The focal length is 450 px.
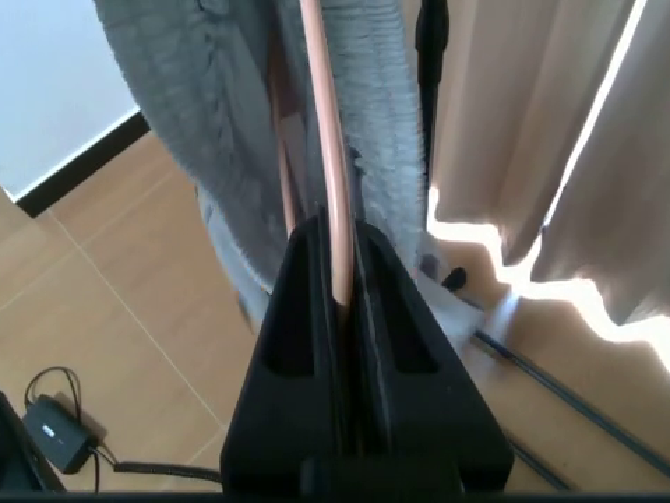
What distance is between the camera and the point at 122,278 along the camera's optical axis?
4.360 ft

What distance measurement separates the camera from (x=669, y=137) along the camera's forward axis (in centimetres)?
69.5

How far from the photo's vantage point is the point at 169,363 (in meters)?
1.171

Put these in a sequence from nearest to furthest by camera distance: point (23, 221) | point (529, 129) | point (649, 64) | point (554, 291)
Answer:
1. point (649, 64)
2. point (529, 129)
3. point (554, 291)
4. point (23, 221)

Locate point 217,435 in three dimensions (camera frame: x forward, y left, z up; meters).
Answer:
(1.065, 0.285, -0.440)

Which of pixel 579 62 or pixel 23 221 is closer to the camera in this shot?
pixel 579 62

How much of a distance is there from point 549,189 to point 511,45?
315mm

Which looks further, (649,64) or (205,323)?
(205,323)

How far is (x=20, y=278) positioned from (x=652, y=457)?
1.739 metres

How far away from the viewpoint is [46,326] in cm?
129.7

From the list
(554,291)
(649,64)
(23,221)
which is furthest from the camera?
(23,221)

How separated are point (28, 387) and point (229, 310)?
2.038 ft

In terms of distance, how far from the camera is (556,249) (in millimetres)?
1037

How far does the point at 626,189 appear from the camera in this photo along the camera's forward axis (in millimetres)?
815

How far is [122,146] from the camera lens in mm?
1608

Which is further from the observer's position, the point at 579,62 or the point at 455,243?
the point at 455,243

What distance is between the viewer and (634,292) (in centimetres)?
98.5

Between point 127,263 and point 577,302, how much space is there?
122.2cm

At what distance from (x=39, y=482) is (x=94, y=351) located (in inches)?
37.76

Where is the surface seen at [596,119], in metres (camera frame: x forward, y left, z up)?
(0.735, -0.407, 0.207)

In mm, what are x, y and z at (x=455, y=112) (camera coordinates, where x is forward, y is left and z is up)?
(920, -237, 277)

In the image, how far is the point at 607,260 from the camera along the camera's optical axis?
3.205 ft

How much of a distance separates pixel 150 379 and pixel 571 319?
1.040 m
